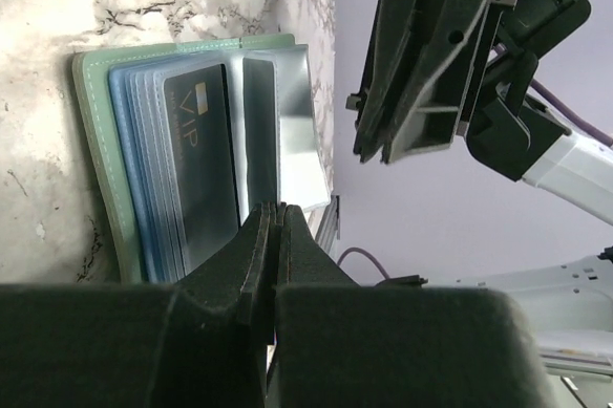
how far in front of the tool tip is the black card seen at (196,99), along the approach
2.8 centimeters

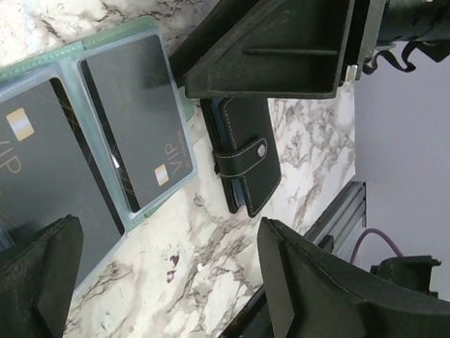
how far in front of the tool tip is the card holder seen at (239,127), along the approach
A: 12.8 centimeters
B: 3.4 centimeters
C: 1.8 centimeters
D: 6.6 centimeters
A: 12.8 centimeters

